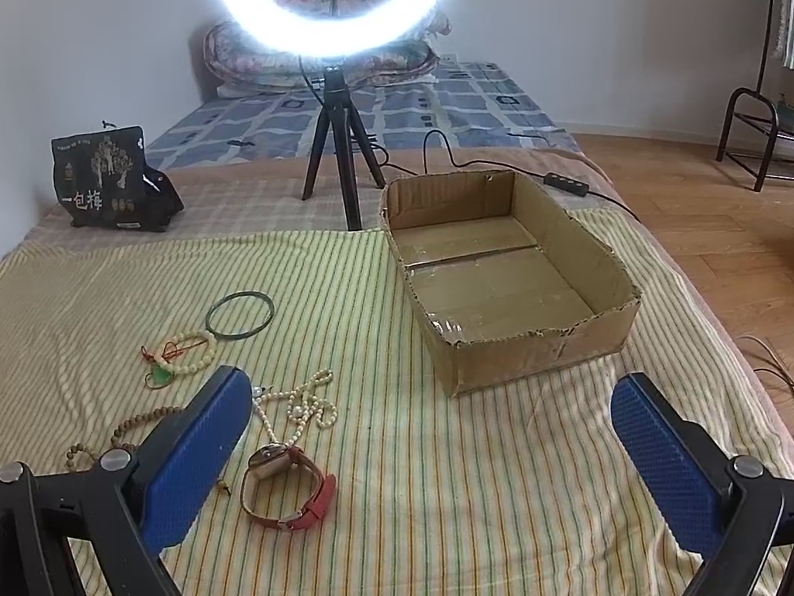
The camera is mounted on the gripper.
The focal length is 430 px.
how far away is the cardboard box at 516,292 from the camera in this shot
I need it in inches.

Looks like 16.2 in.

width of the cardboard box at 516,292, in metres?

I'd say 0.184 m.

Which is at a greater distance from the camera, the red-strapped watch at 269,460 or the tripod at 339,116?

My answer is the tripod.

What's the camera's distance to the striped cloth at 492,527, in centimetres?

About 22.6 cm from the camera.

